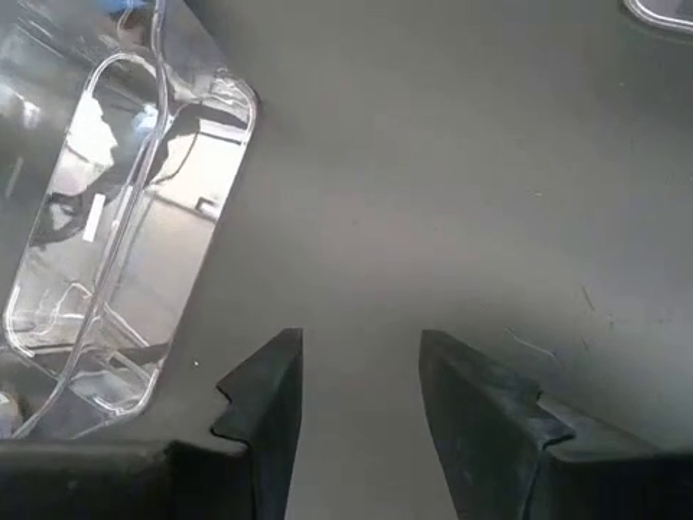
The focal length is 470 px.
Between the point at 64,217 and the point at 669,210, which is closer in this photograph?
the point at 669,210

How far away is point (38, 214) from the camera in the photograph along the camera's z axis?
34.2 centimetres

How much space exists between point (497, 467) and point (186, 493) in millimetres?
50

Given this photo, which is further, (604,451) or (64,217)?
(64,217)

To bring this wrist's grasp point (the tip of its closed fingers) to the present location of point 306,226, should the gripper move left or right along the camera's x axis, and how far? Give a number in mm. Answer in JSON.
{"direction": "left", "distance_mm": 27}

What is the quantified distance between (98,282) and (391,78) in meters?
0.236

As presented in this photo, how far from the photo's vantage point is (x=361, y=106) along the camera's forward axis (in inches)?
10.69

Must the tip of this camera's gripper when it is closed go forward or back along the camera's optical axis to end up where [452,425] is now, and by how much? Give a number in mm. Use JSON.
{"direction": "back", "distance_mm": 22}

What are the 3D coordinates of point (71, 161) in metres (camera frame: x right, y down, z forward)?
(-0.206, -0.074, 0.337)

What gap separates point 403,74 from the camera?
266mm

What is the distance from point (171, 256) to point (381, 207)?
0.142 metres

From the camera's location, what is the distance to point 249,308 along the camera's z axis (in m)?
0.279

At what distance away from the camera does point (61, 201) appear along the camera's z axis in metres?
0.335

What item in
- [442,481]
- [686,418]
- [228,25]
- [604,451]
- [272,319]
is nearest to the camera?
[604,451]

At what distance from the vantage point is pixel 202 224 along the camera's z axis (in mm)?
295

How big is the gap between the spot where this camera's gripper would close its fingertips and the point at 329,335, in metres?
0.154

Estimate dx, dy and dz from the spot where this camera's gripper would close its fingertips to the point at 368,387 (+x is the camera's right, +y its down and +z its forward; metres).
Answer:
(0.008, 0.049, 0.142)

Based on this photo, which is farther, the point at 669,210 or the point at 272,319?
the point at 272,319

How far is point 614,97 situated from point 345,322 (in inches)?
6.85

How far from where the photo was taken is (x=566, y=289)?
22.9 cm

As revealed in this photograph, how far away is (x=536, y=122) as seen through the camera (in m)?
0.242

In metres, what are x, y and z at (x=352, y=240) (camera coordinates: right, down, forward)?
(0.003, -0.011, 0.264)

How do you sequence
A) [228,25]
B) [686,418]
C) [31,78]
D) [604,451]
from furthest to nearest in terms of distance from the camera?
[31,78], [228,25], [686,418], [604,451]

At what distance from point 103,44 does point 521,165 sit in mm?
311

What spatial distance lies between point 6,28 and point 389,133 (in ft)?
1.171

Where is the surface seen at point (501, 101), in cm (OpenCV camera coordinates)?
(8.0, -8.2, 24.8)

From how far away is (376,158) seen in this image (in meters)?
0.265
